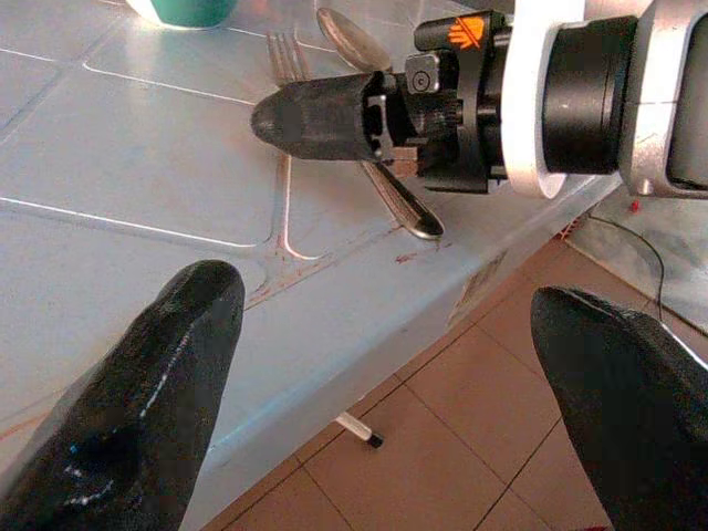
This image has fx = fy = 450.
The 3D distance between the surface at [455, 181] and the surface at [28, 211] comes to 14.4 cm.
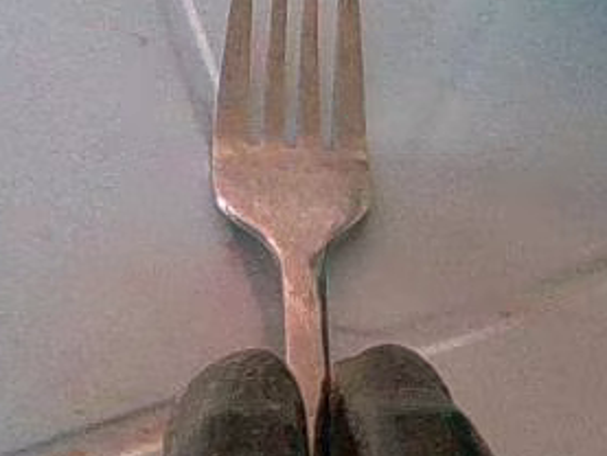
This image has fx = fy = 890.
The 3D distance between the surface at [305, 36] and the surface at [437, 244] comes to 4.6 cm.
